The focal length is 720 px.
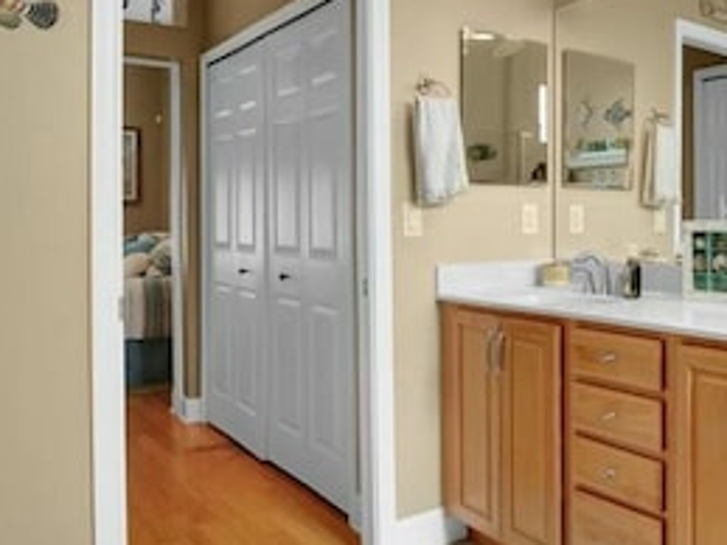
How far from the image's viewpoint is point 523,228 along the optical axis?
283 centimetres

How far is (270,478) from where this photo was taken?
3.67 m

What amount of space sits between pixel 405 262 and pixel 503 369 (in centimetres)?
53

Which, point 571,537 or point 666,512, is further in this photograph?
point 571,537

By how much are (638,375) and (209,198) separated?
10.2ft

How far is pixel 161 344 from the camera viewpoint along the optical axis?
5685 millimetres

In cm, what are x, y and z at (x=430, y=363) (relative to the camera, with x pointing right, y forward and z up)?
(28, 274, -33)

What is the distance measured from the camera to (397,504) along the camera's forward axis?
2683 mm

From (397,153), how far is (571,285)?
2.84 ft

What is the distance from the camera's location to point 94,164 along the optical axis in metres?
2.23

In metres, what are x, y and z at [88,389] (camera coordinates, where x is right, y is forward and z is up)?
(-0.68, 2.28, -0.30)

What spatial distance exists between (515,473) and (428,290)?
72cm

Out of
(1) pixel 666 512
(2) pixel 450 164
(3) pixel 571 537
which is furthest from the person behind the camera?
(2) pixel 450 164

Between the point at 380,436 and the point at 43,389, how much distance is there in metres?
1.00

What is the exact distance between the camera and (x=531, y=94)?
2.80 meters

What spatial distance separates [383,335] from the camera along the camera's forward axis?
2620mm

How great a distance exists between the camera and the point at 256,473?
3.76 metres

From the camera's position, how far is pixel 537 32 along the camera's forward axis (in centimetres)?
282

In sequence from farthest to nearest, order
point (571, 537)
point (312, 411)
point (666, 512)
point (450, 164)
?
point (312, 411), point (450, 164), point (571, 537), point (666, 512)

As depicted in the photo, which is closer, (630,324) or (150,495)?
(630,324)

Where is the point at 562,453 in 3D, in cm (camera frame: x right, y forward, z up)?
(61, 214, -54)

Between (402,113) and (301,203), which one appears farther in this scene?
(301,203)

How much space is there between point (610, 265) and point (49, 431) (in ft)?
5.93
